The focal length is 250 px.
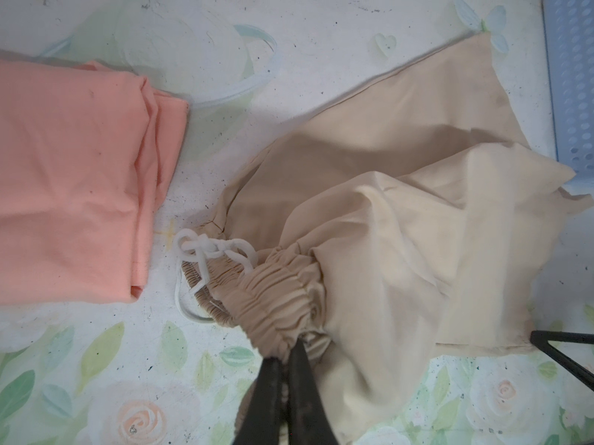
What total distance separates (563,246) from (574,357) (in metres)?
0.15

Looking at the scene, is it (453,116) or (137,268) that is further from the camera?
(453,116)

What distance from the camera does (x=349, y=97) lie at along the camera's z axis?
328 mm

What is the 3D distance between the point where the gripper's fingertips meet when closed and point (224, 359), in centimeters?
20.8

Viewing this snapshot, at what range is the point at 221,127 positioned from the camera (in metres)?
0.28

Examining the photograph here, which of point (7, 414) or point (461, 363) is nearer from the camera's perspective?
point (7, 414)

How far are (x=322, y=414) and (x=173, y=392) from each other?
0.26 metres

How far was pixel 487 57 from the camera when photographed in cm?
39.1

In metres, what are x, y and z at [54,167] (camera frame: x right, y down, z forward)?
(-0.226, -0.048, 0.220)

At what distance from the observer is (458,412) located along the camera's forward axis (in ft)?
1.11

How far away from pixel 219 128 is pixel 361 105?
18.0 centimetres

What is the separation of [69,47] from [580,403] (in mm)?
790

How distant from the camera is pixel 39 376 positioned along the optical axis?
0.23 meters

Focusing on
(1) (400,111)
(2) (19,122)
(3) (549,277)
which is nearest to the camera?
(2) (19,122)

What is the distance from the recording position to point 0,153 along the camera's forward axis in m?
0.21

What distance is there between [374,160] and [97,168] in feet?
0.98

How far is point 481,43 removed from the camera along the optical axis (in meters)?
0.39

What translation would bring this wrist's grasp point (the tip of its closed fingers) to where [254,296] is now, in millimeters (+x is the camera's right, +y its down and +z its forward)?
(-12, -21, 3)

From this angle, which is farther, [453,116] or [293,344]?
[453,116]

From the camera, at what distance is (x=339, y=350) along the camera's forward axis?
0.11m

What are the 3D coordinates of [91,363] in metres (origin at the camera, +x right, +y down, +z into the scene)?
(-0.199, 0.127, 0.236)

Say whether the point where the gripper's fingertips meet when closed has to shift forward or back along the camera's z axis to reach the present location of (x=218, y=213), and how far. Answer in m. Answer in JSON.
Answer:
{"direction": "forward", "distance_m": 0.169}

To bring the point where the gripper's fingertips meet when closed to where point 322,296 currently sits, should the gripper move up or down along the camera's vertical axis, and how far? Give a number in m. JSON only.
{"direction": "up", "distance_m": 0.019}

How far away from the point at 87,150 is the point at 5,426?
243 mm

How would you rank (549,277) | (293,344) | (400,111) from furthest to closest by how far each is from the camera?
(549,277), (400,111), (293,344)

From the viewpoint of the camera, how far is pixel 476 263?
0.30 meters

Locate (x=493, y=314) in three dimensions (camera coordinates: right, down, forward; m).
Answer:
(0.242, 0.106, 0.325)
